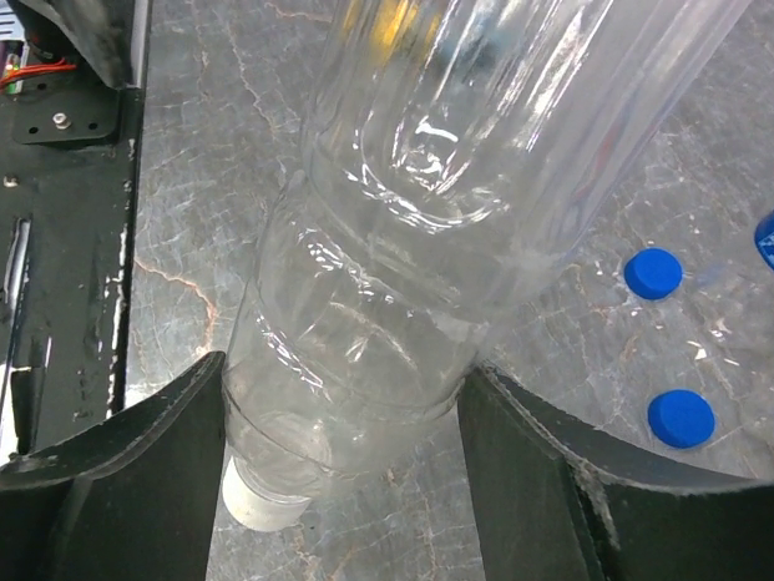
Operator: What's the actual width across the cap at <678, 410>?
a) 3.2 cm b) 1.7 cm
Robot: a
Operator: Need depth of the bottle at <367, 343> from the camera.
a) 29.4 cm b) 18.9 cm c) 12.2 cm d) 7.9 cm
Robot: c
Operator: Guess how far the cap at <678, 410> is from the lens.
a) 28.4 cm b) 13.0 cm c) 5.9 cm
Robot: a
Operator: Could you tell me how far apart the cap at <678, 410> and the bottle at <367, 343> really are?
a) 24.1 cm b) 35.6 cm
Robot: a
